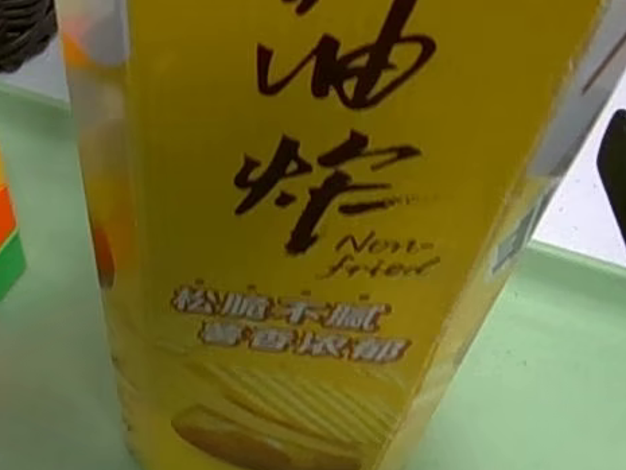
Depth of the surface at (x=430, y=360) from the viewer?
Somewhere near 11.9 cm.
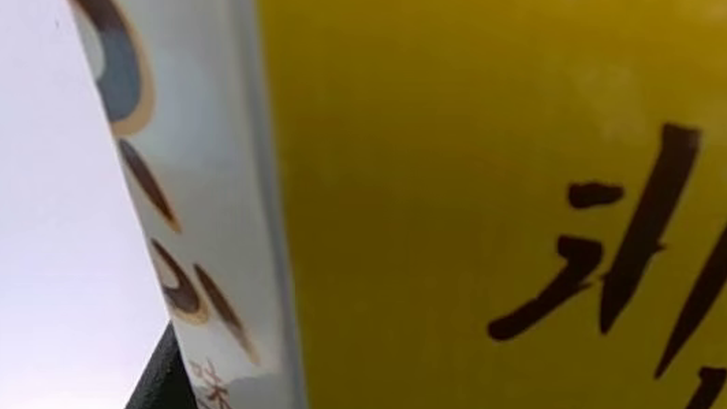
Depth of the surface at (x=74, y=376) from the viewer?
Somewhere near 36.6 cm.
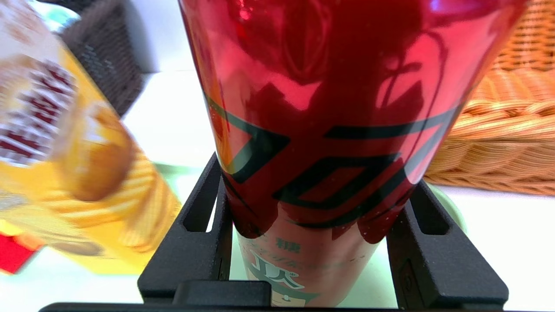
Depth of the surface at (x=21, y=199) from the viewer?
Somewhere near 11.1 cm.
